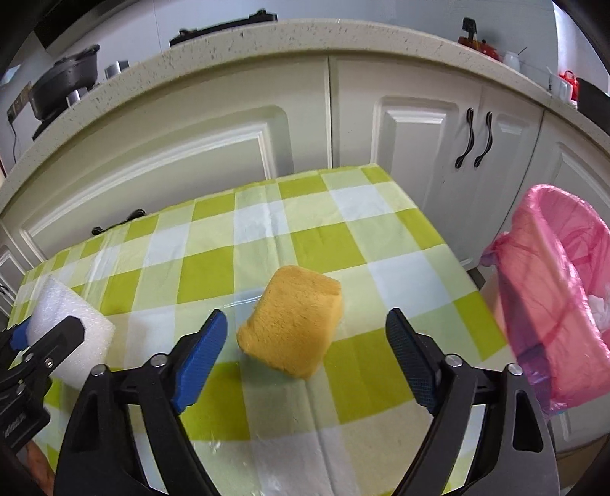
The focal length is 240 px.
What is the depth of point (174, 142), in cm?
24.8
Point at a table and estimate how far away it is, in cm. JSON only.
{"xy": [267, 229], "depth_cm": 23.3}
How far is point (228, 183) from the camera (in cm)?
31.2
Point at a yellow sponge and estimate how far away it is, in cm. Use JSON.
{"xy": [292, 319], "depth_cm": 13.4}
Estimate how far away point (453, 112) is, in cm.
29.0
